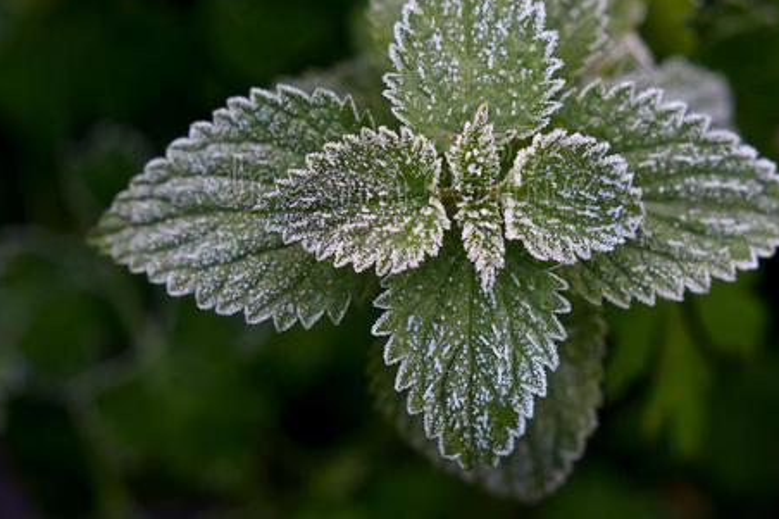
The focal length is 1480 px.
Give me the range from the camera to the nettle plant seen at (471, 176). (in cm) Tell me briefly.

Depth: 18.2 centimetres.

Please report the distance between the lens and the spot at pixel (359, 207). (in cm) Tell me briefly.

18.2 centimetres from the camera.

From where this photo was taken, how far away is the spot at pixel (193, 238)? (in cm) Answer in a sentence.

That's 18.5 centimetres.

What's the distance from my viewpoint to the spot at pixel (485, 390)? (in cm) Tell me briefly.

Roughly 17.7 centimetres from the viewpoint.

